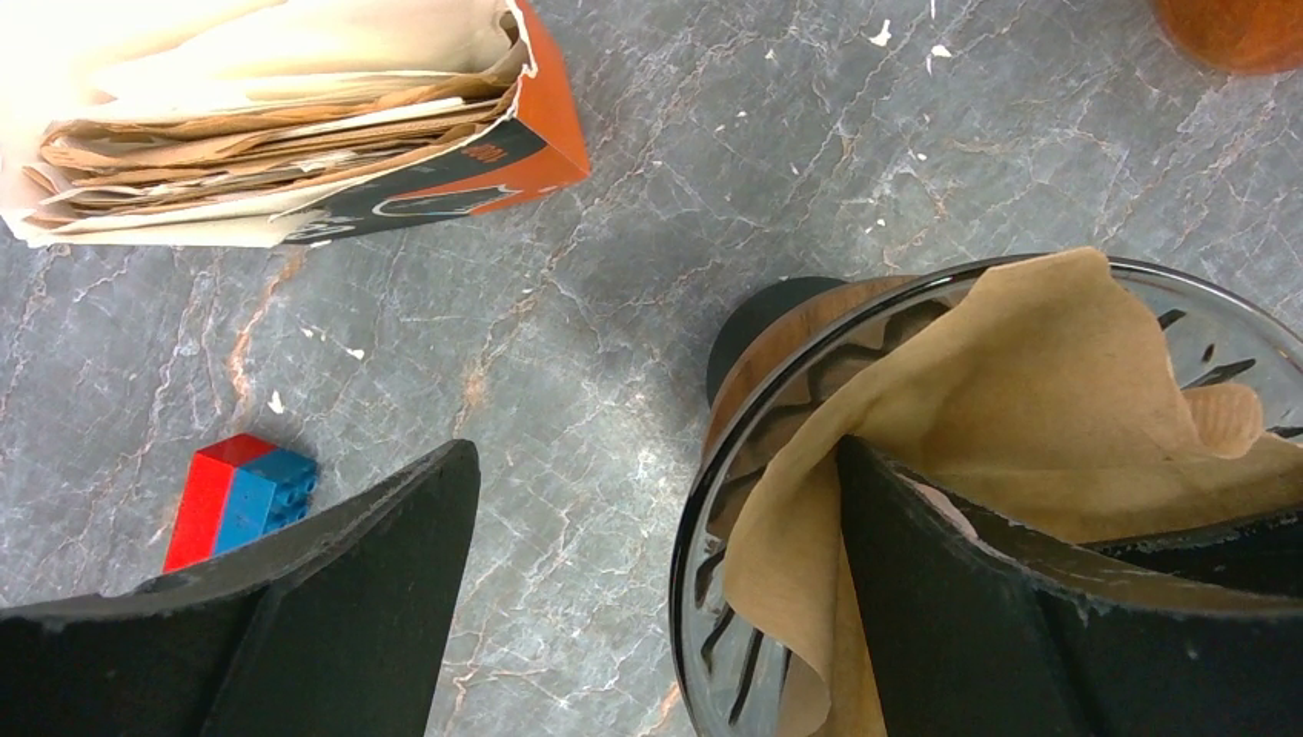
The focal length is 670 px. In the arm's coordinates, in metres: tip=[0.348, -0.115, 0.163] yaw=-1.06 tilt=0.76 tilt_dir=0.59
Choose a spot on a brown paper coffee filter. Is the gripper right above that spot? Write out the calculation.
Brown paper coffee filter: pixel (1024, 403)
Spot straight below the gripper: (683, 369)
Error right in the picture ~ 0.068 m
Error up in the picture ~ 0.016 m (measured parallel to the ground, though from here the point appears below the landing spot)
Picture right, in the arm's axes = (cos(yaw), sin(yaw)) = (cos(-1.06), sin(-1.06)) = (0.489, -0.872)
Picture up, in the arm's axes = (-sin(yaw), cos(yaw)) = (0.872, 0.489)
Move = error right * picture right + error up * picture up = 0.068 * (0.489, -0.872) + 0.016 * (0.872, 0.489) = (0.047, -0.051) m
Goal = tip + move = (0.348, -0.115) + (0.047, -0.051) = (0.395, -0.166) m
Length of the move = sqrt(0.047**2 + (-0.051)**2) = 0.069 m
Lined up (within 0.02 m)? 0.069 >= 0.02, so no
